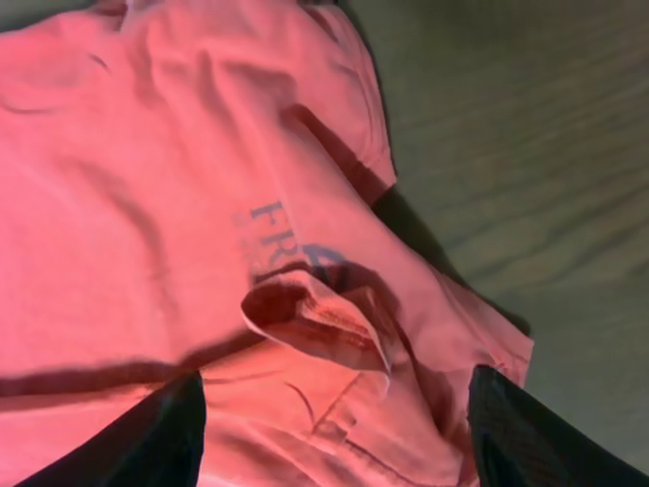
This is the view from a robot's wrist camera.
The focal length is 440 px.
Input: What depth would a depth sensor at the camera report for point column 583, row 259 (centimetres)?
Output: The estimated depth of point column 583, row 259 from the camera is 26 centimetres.
Input: Which is closer: point column 614, row 253, point column 494, row 444?
Output: In the depth comparison of point column 614, row 253 and point column 494, row 444, the closer one is point column 494, row 444.
Input: Give the depth of point column 198, row 183 relative to the camera. Answer in centimetres.
Output: Seen from the camera, point column 198, row 183 lies at a depth of 28 centimetres.
Input: Where along the depth axis is point column 212, row 77, counting from the camera (centimetres)?
Output: The distance from the camera to point column 212, row 77 is 27 centimetres.
Input: Say how far point column 6, row 157 is from point column 494, row 444. Answer in centimetres.
Output: A straight line from point column 6, row 157 to point column 494, row 444 would be 33 centimetres long.
Input: Judging from the image, how far is point column 198, row 183 from point column 583, row 259 (centimetres)?
Output: Straight-line distance, point column 198, row 183 to point column 583, row 259: 24 centimetres.
